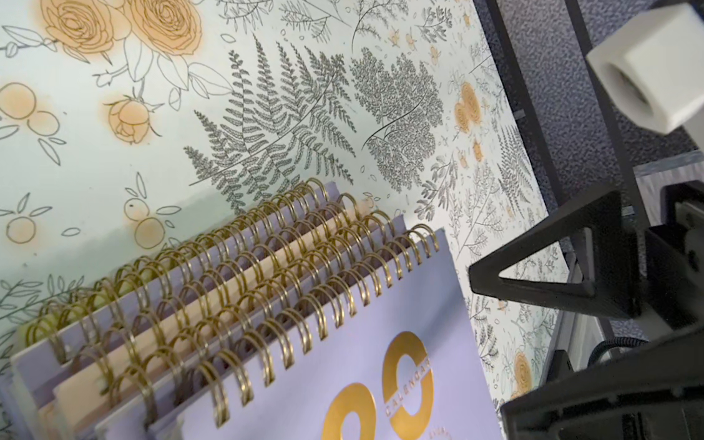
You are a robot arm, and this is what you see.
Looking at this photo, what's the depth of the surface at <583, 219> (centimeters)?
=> About 21.7 cm.
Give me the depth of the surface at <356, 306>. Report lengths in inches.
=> Depth: 5.9 in.
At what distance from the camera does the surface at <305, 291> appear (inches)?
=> Roughly 5.7 in.
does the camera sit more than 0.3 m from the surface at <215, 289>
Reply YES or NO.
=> NO
